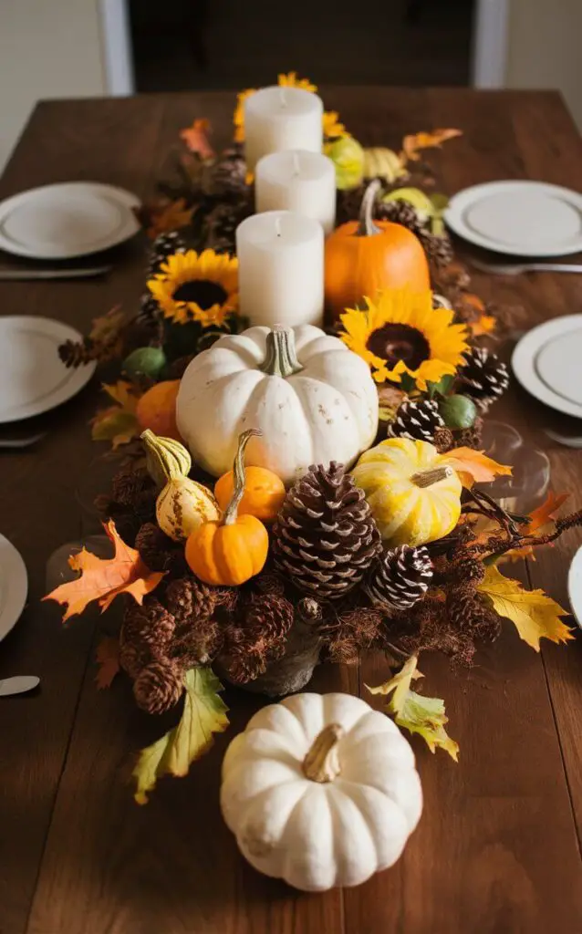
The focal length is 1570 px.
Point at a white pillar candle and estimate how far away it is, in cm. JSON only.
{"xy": [280, 269], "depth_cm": 160.0}
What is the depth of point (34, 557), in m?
1.563
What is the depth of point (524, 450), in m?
1.683
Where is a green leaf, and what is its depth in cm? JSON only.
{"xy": [184, 733], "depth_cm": 130.5}
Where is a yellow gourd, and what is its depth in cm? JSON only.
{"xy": [178, 490], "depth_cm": 134.0}
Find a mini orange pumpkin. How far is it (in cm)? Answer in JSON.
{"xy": [229, 537], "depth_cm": 128.3}
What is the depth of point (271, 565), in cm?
134.4
